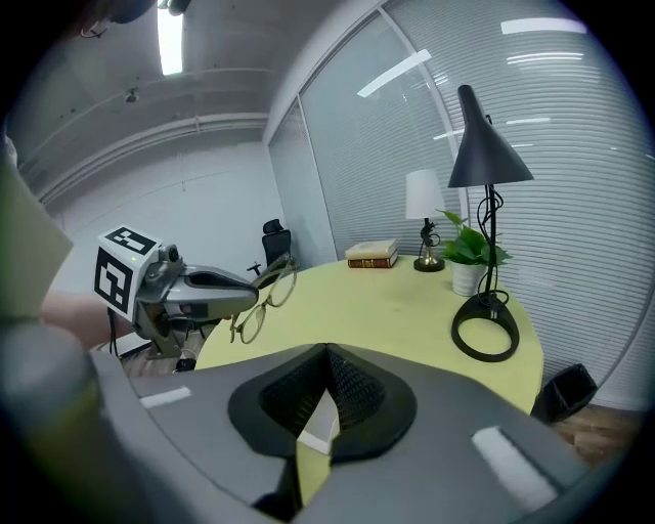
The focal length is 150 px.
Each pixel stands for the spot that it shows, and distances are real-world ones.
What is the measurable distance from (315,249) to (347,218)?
709mm

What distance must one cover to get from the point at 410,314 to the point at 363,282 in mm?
256

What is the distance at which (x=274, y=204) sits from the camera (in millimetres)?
2266

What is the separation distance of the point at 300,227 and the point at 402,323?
6.124ft

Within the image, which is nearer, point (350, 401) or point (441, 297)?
point (350, 401)

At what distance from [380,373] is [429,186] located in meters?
0.609

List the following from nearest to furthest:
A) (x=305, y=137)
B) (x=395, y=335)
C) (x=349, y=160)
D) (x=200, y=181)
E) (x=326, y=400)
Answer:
(x=326, y=400), (x=395, y=335), (x=349, y=160), (x=305, y=137), (x=200, y=181)

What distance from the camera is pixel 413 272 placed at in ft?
1.857

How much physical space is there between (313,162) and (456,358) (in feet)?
5.415

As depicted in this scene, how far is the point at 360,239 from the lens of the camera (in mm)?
1206

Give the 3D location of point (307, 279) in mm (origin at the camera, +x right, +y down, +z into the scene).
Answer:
(-104, 80, 766)

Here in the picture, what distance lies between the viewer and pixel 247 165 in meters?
2.002

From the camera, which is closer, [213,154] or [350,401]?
[350,401]

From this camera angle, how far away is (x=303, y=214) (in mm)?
1823

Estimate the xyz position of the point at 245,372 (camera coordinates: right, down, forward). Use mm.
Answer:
(-43, 55, 64)

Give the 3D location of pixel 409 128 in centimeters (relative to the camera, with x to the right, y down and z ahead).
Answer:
(43.4, -72.3, 61.1)

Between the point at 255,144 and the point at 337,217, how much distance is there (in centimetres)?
207.9

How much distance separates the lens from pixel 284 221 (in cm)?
235.5

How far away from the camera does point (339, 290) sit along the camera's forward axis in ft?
1.888

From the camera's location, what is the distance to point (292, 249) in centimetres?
251.8

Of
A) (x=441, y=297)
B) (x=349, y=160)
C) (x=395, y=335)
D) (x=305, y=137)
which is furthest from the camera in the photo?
(x=305, y=137)

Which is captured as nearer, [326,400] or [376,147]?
[326,400]

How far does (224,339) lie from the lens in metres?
0.397
